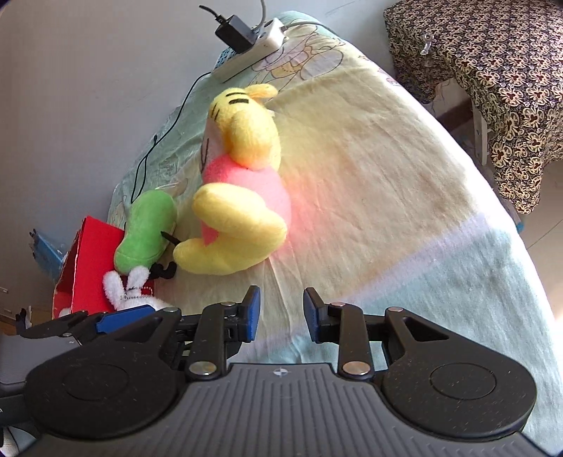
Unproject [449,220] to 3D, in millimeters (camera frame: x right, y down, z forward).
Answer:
(110, -5, 147)

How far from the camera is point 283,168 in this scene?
26.3cm

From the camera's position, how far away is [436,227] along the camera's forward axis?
152 mm

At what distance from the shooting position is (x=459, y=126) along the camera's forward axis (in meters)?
0.82

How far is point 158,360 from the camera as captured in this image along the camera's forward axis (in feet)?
0.18

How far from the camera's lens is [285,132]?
0.923 ft

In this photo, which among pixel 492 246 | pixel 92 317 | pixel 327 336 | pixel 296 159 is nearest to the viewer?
pixel 327 336

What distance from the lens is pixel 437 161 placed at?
0.542ft

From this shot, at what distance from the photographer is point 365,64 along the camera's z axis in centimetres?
24.8

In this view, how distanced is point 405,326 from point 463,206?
11.6 centimetres

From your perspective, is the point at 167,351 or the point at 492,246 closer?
the point at 167,351

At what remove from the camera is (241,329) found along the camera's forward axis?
0.09 meters

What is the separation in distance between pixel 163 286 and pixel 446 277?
33.9cm

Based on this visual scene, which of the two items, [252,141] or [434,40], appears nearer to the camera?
[252,141]

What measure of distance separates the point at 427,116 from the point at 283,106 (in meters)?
0.18

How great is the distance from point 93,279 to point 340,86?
0.38 metres

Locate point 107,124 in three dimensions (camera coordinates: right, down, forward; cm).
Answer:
(-48.1, -28.4, 56.7)

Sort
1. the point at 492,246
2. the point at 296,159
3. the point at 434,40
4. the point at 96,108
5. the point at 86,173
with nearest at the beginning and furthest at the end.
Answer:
1. the point at 492,246
2. the point at 296,159
3. the point at 434,40
4. the point at 96,108
5. the point at 86,173

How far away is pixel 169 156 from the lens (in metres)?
0.49

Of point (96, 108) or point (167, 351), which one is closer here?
point (167, 351)

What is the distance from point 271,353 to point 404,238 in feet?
0.44

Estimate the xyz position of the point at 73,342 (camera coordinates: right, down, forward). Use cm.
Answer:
(-12.9, 7.1, 11.1)

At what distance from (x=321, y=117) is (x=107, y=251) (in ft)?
1.09
